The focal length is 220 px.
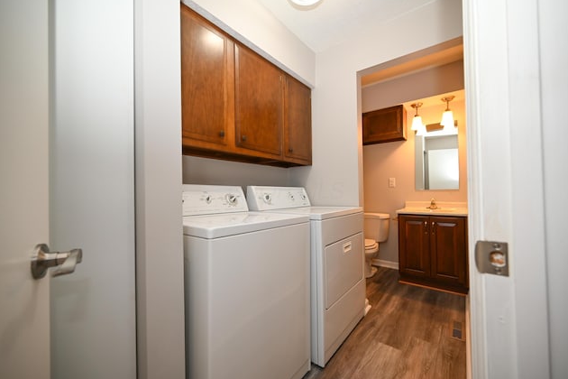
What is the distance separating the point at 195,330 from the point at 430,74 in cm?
317

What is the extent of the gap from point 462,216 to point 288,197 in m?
1.79

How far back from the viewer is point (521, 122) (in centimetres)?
40

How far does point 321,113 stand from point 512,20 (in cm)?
181

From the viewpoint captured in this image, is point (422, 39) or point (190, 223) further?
point (422, 39)

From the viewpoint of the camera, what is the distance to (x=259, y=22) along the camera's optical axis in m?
1.61

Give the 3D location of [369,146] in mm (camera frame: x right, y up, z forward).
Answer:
(1240, 625, 3239)

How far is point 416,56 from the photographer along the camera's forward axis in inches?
69.9

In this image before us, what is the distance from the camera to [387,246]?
10.2 feet

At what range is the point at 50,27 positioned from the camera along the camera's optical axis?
0.63 m

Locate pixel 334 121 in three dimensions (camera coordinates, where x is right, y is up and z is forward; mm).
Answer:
(475, 635, 2077)

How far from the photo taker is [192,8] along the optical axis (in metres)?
1.27

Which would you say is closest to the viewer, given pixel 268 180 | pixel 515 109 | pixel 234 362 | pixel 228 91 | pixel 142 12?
pixel 515 109

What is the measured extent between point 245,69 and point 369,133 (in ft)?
6.62

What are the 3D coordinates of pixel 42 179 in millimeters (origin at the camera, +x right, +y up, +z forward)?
(-500, 22, 467)

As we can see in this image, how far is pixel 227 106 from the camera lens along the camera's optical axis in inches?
57.5

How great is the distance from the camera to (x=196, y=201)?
136 cm

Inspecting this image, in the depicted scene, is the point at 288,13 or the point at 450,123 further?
the point at 450,123

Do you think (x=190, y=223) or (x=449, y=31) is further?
(x=449, y=31)

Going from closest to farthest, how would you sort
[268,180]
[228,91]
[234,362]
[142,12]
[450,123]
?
[142,12]
[234,362]
[228,91]
[268,180]
[450,123]

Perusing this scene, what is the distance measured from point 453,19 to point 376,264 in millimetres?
2799

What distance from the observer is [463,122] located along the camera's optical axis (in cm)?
253

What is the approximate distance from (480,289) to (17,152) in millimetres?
932
